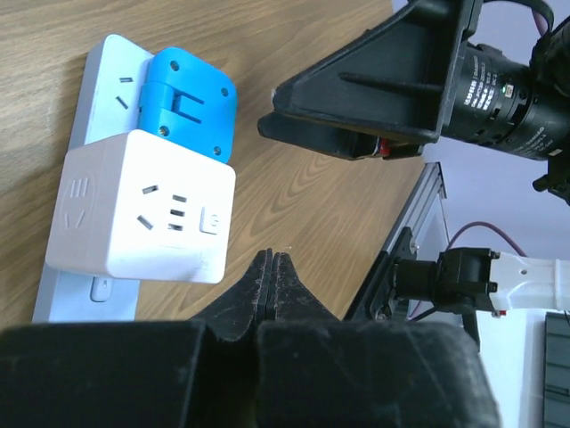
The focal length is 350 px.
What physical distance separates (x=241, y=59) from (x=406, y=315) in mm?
471

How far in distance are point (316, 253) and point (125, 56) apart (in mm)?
267

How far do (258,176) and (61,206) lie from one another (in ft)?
0.591

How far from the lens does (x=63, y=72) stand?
192mm

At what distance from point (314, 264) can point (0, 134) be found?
293 mm

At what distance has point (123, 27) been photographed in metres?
0.219

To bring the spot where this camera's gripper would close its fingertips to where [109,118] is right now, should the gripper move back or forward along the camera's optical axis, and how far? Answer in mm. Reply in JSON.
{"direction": "forward", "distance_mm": 36}

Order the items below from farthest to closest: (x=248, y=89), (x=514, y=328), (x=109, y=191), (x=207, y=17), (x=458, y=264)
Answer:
(x=514, y=328) → (x=458, y=264) → (x=248, y=89) → (x=207, y=17) → (x=109, y=191)

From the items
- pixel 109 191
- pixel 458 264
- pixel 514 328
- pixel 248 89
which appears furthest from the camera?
pixel 514 328

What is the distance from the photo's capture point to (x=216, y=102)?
221 mm

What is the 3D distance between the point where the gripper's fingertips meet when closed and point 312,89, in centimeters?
8.3

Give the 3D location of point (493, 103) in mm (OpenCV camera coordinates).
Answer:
(126, -70, 211)

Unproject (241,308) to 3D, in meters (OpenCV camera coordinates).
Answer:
(-0.011, 0.022, 0.085)

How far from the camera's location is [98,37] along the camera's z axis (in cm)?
20.7

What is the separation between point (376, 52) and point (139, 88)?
132 millimetres

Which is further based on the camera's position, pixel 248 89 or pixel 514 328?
pixel 514 328

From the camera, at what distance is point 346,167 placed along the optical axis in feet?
1.473

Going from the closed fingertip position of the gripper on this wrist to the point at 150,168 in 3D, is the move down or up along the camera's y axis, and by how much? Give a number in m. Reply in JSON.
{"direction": "up", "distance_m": 0.037}

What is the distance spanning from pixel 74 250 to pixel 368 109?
5.76 inches

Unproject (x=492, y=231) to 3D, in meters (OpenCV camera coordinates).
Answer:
(0.451, 0.027, 0.759)

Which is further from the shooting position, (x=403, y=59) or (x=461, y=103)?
(x=461, y=103)

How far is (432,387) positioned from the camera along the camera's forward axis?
0.030 m

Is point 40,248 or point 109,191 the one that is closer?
point 109,191

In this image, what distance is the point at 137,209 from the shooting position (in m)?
0.135

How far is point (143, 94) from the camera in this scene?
0.640 feet

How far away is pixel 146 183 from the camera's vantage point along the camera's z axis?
138 mm

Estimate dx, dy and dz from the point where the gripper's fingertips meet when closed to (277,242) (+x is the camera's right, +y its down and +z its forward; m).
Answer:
(-0.004, 0.007, 0.189)
